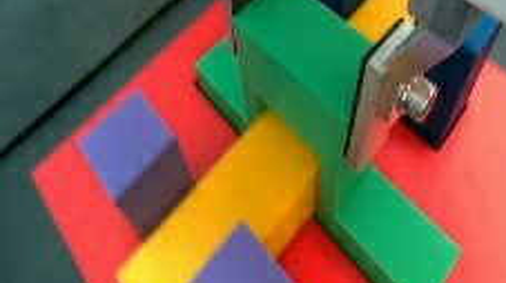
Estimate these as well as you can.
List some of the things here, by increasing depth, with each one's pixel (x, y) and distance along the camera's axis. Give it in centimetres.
- purple block: [137, 159]; 13.6 cm
- dark blue block: [455, 76]; 15.8 cm

